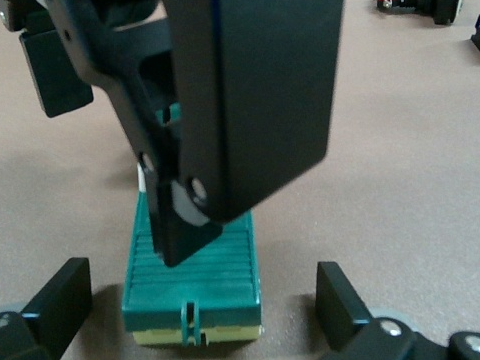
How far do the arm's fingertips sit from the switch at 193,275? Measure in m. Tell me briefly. Straight-line range from the fingertips to the switch at 193,275: 0.044 metres.
